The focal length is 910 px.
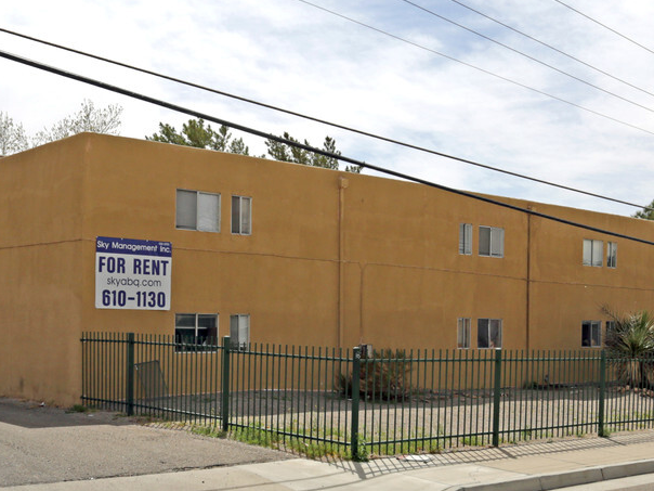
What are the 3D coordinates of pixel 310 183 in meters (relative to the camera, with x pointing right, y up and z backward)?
(-0.42, 1.57, -23.08)

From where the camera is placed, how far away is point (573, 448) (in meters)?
14.7

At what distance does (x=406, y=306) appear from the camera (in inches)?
999

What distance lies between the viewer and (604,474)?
12859 millimetres

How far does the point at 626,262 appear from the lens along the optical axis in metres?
32.8

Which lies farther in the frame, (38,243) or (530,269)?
(530,269)

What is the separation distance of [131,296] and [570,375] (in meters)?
16.5

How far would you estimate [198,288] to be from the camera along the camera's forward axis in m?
20.6

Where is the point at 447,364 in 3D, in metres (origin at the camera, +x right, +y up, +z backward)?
(3.35, -3.29, -25.23)

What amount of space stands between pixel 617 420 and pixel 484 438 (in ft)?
12.5

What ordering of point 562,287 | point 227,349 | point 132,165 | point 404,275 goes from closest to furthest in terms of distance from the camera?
point 227,349 < point 132,165 < point 404,275 < point 562,287

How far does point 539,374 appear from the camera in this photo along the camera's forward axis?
28634mm

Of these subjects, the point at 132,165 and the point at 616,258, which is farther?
the point at 616,258

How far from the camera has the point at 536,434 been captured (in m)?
15.5

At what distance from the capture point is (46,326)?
19.7m

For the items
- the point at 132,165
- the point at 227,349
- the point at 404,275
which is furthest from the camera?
the point at 404,275

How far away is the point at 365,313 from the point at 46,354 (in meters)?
8.49

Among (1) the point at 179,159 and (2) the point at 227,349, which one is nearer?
(2) the point at 227,349

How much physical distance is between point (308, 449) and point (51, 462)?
11.5 ft

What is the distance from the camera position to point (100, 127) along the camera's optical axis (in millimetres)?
51194

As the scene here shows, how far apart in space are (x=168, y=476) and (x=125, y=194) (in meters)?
9.21

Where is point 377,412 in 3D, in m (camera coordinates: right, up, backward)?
(1.11, -3.64, -19.97)

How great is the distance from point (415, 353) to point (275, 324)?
4856 mm
